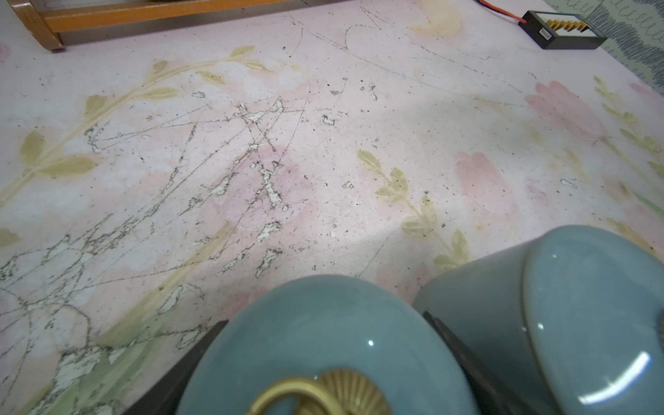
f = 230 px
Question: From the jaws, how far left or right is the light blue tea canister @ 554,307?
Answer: 72 mm right.

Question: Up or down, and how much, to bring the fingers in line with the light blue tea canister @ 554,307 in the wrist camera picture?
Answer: 26 mm up.

